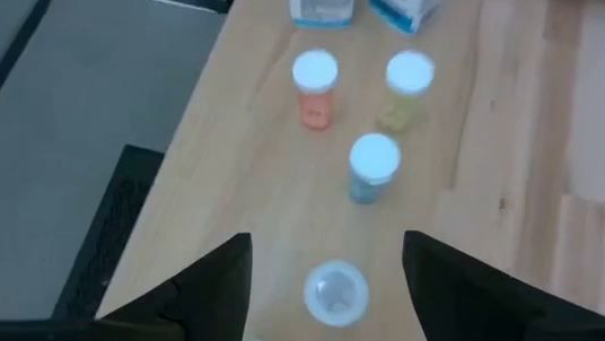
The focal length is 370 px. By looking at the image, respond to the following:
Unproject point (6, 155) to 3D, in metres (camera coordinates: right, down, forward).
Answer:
(-1.089, -0.056, 1.304)

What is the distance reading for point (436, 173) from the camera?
0.256 metres

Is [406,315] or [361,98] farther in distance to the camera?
[361,98]

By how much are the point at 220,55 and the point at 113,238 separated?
54.5 centimetres

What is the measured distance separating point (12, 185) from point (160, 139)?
21.79 inches

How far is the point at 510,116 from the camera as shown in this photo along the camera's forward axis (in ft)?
1.399

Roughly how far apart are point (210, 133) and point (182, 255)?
91 millimetres

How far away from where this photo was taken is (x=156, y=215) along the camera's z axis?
0.827ft

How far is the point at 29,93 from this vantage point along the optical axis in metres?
1.391

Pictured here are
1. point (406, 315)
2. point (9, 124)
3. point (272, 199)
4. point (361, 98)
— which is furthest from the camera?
point (9, 124)

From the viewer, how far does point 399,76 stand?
0.697 ft

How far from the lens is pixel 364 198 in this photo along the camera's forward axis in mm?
234

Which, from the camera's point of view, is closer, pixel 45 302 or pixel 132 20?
pixel 45 302

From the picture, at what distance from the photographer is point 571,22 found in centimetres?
46.4

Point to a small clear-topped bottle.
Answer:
(334,291)

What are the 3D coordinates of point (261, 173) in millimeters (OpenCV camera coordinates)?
(-30, 2, 261)

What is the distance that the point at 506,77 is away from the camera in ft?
1.455

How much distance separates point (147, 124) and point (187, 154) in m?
1.164
